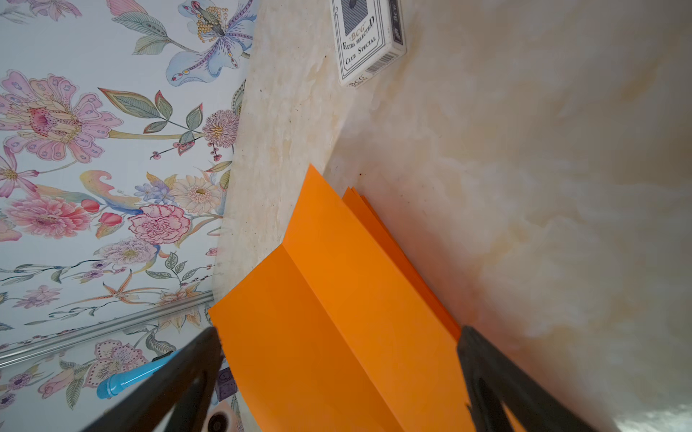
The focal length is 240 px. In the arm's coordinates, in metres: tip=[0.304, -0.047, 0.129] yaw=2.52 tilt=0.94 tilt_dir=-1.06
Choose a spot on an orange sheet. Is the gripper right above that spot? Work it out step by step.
Orange sheet: pixel (337, 330)
Where the gripper would land: (473, 273)
Error right in the picture ≈ -0.089 m
Error up in the picture ≈ -0.063 m
Picture right, in the arm's axes = (cos(yaw), sin(yaw)) = (cos(2.52), sin(2.52)) = (-0.813, 0.582)
Picture up, in the arm's axes = (-sin(yaw), cos(yaw)) = (-0.582, -0.813)
Move = error right × picture right + error up × picture up = -0.089 × (-0.813, 0.582) + (-0.063) × (-0.582, -0.813) = (0.109, -0.001) m
Target = tip + move = (0.304, -0.047) + (0.109, -0.001) = (0.413, -0.048) m
Distance to move = √(0.109² + (-0.001)²) = 0.109 m
Lined up (within 0.02 m)? 0.109 ≥ 0.02, so no
